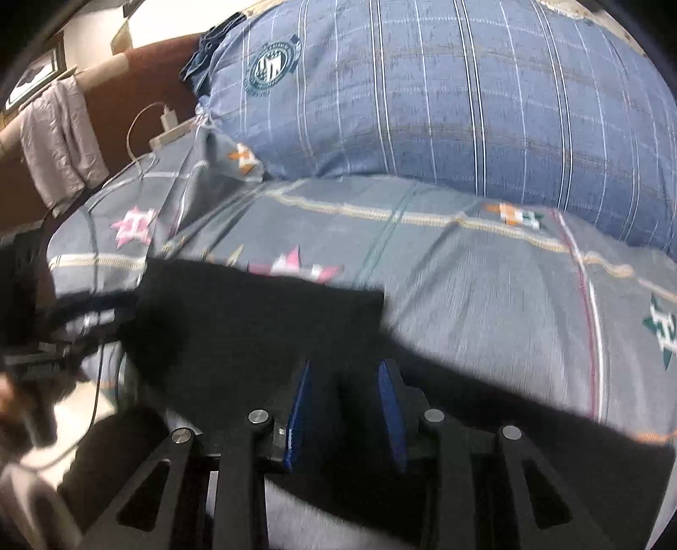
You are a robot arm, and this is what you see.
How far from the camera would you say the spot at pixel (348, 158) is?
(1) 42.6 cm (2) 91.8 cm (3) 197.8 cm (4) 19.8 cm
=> 1
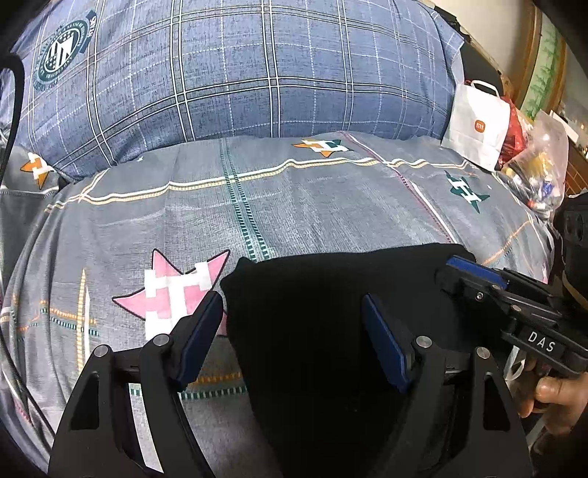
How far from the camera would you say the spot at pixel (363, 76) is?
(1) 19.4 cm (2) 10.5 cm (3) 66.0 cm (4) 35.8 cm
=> 4
